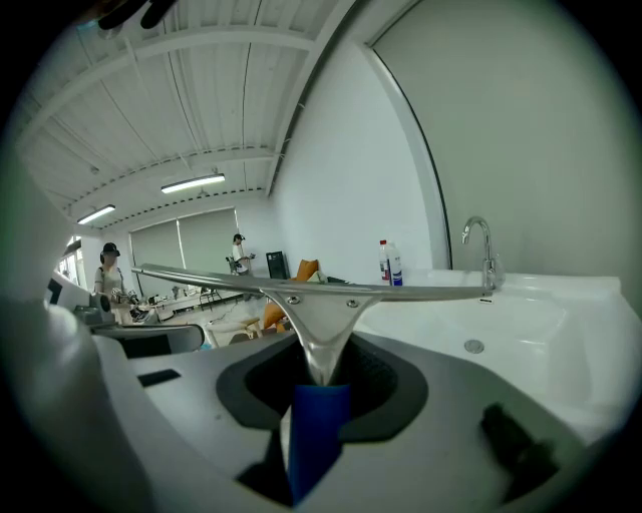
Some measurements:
Operator: Depth of the point at column 254, row 216 from the viewer, in cm? Tell me briefly.
Robot: I'd say 395 centimetres.
Operator: Tell me the distance from the viewpoint to the point at column 186, row 232. [cm] Tell me briefly.
Robot: The point at column 186, row 232 sits about 332 centimetres away.
Operator: i need the depth for the point at column 387, row 194
[cm] Tell me briefly.
Robot: The point at column 387, row 194 sits about 80 centimetres away.
Operator: Checking: how far is the point at column 454, row 163 from my camera right now, in cm? Tell me briefly.
Robot: Looks like 56 centimetres.
Operator: Tell me the distance between the camera and the point at column 335, row 162. [cm] Tell me briefly.
Robot: Somewhere near 116 centimetres.
Operator: Distance of the point at column 244, row 289 from the lens, in cm? Tell me briefly.
Robot: Roughly 12 centimetres from the viewpoint.
Operator: Depth to the point at column 291, row 202, please. [cm] Tell me briefly.
Robot: About 252 centimetres from the camera.
